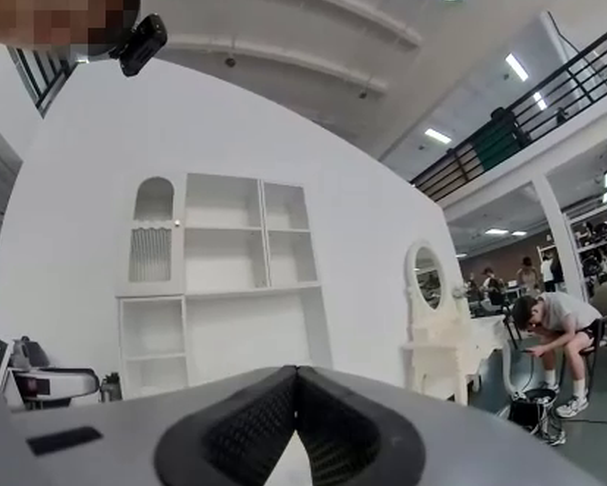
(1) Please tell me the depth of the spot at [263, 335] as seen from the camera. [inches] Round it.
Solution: 47
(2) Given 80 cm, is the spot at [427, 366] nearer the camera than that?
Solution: No.
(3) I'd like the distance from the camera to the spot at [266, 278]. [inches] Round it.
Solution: 43
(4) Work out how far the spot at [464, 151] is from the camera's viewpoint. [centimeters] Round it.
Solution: 367
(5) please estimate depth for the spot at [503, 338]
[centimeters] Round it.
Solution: 144
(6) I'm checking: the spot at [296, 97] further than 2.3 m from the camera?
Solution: Yes.
